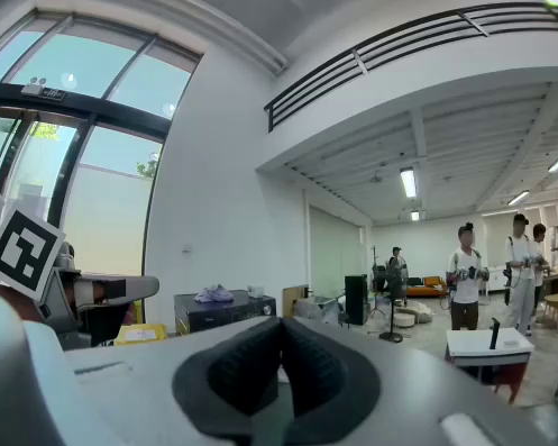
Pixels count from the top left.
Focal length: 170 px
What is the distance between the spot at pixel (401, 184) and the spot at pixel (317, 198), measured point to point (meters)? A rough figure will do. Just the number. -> 1.8
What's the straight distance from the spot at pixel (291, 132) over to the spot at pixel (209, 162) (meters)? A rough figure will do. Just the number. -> 1.0
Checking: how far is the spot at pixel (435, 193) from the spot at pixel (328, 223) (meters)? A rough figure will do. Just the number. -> 2.7
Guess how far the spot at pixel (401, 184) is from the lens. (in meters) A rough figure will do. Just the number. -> 3.0
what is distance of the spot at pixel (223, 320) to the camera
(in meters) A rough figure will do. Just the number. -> 0.8
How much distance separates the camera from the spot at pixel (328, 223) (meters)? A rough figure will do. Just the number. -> 3.9
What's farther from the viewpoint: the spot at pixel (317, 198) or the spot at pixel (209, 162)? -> spot at pixel (317, 198)
